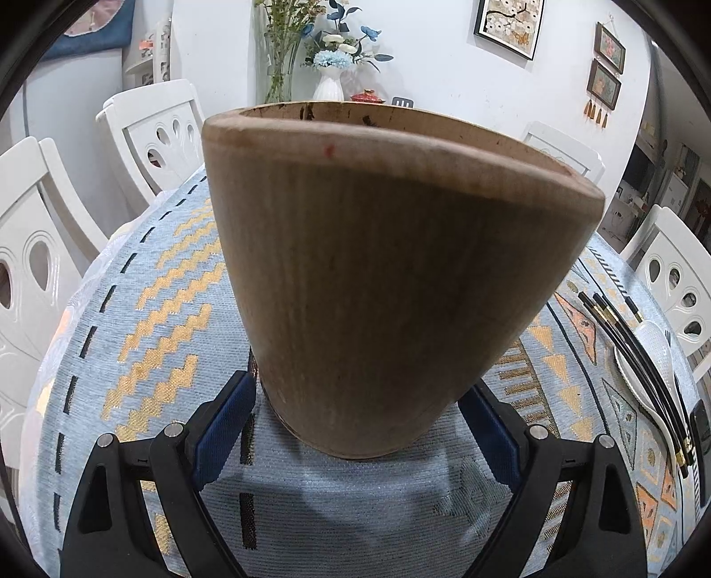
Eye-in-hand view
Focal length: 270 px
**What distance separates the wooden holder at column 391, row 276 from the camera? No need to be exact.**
Approx. 4 centimetres

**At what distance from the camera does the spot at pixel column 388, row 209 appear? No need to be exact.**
Approx. 3 centimetres

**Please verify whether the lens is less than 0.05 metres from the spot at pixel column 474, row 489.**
No

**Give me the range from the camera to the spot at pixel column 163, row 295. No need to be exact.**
Approx. 17 centimetres

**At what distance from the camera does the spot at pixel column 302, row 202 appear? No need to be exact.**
Approx. 3 centimetres

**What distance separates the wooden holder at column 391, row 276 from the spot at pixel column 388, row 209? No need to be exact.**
Approx. 1 centimetre

